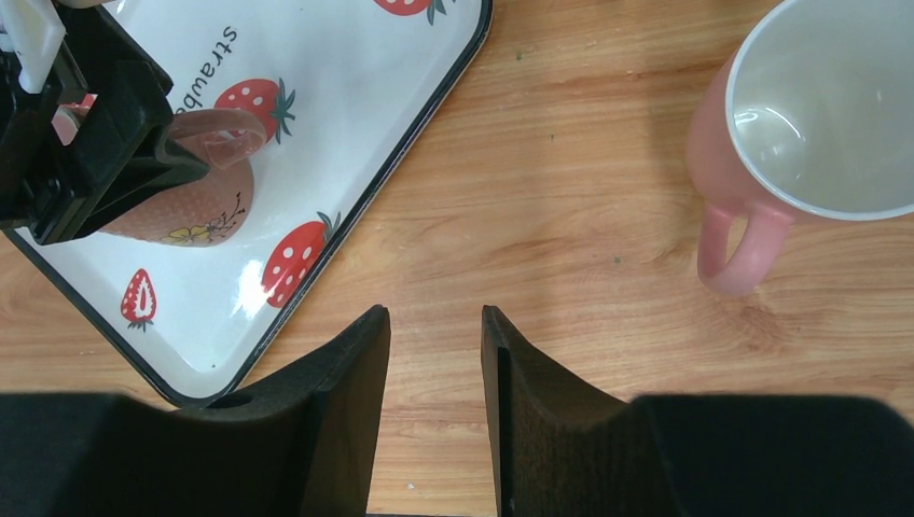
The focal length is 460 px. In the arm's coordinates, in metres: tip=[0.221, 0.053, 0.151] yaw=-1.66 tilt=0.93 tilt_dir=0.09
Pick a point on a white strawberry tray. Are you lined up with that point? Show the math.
White strawberry tray: pixel (370, 58)
Going straight down, the gripper lands at: (496, 297)
Gap right in the picture ≈ -0.080 m
Gap up in the picture ≈ 0.153 m
Picture right, in the arm's axes = (cos(yaw), sin(yaw)) = (cos(-1.66), sin(-1.66)) = (-0.089, -0.996)
Picture up, in the arm's axes = (-sin(yaw), cos(yaw)) = (0.996, -0.089)
Move = gap right · picture right + gap up · picture up = -0.080 · (-0.089, -0.996) + 0.153 · (0.996, -0.089) = (0.160, 0.066) m
Goal = tip + move = (0.221, 0.053) + (0.160, 0.066) = (0.381, 0.119) m
Length of the move = √(0.160² + 0.066²) = 0.173 m
Lined up (within 0.02 m)? 0.173 ≥ 0.02, so no
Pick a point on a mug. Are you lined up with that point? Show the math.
Mug: pixel (801, 150)
Going straight down, the gripper lands at: (496, 297)
Gap right in the picture ≈ 0.163 m
Gap up in the picture ≈ 0.079 m
Picture right, in the arm's axes = (cos(yaw), sin(yaw)) = (cos(-1.66), sin(-1.66)) = (-0.089, -0.996)
Picture up, in the arm's axes = (-sin(yaw), cos(yaw)) = (0.996, -0.089)
Move = gap right · picture right + gap up · picture up = 0.163 · (-0.089, -0.996) + 0.079 · (0.996, -0.089) = (0.064, -0.169) m
Goal = tip + move = (0.221, 0.053) + (0.064, -0.169) = (0.285, -0.116) m
Length of the move = √(0.064² + (-0.169)²) = 0.181 m
Lined up (within 0.02 m)? 0.181 ≥ 0.02, so no
